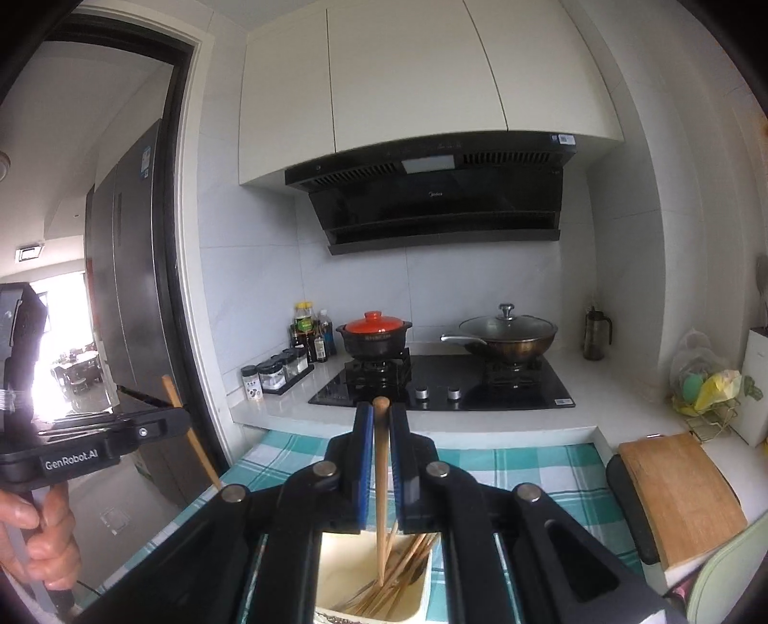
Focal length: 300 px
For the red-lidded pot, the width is 21.8cm.
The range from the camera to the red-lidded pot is 89.5cm.
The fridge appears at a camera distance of 76.5cm.
